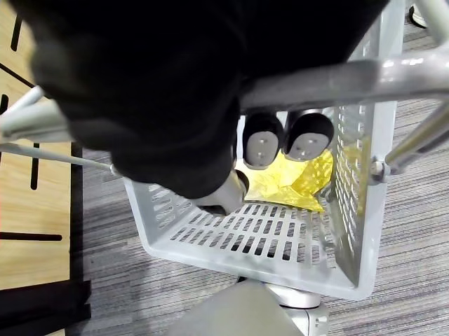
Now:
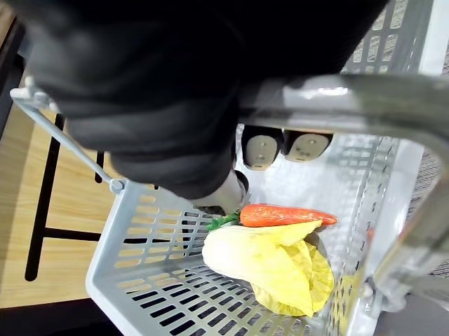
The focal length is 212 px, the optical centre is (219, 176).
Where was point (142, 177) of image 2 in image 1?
on the gripper
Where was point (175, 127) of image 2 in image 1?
moved
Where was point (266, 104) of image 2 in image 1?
moved
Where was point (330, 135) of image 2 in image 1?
on the gripper
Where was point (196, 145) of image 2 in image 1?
on the gripper
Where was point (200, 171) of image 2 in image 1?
on the gripper
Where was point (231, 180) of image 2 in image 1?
on the gripper
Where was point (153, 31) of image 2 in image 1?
on the gripper
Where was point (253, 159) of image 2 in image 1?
on the gripper
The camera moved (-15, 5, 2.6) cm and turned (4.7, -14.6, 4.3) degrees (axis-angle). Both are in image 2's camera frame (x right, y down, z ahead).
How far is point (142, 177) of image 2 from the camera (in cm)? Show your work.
Same point in image 1: it moves with the camera, so can't triangulate
Depth by eye ≈ 6.8 cm
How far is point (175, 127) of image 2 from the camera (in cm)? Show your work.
Same point in image 1: it moved, so can't triangulate
Depth by eye ≈ 5.4 cm
